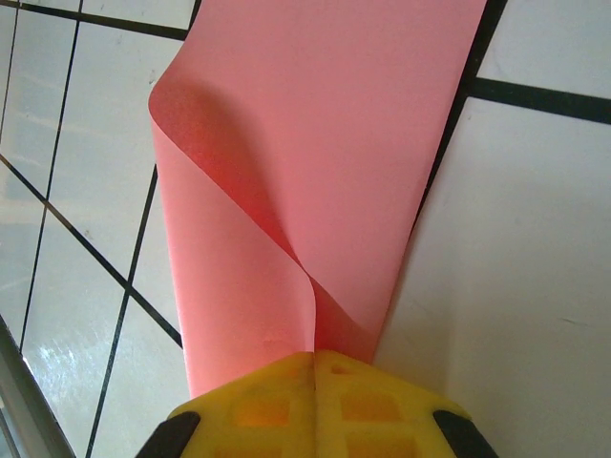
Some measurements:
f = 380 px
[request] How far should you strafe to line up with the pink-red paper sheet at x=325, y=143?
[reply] For the pink-red paper sheet at x=325, y=143: 3 mm to the right.
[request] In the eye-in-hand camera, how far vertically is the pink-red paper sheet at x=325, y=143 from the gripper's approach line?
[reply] I'd say 50 mm up.
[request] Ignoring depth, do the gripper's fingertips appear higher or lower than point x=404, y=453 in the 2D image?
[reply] In the 2D image, the gripper's fingertips appear higher than point x=404, y=453.
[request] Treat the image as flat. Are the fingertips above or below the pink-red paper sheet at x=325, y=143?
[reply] The fingertips appear below the pink-red paper sheet at x=325, y=143 in the image.
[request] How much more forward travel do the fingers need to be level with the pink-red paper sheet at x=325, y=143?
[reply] The pink-red paper sheet at x=325, y=143 is 26 mm ahead.
